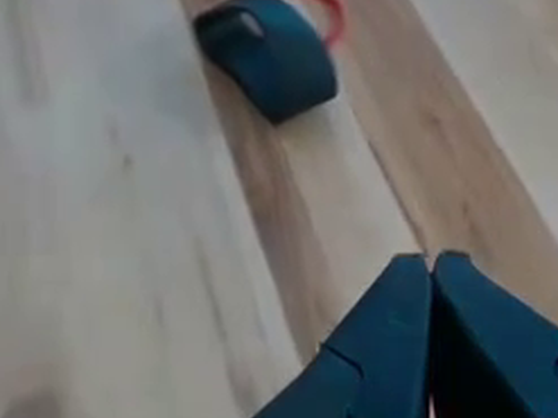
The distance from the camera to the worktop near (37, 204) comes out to 213 millimetres.
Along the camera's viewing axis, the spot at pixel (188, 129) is 234 millimetres out.
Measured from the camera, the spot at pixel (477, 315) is 81 millimetres away.
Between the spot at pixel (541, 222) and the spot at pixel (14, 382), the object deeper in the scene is the spot at pixel (541, 222).
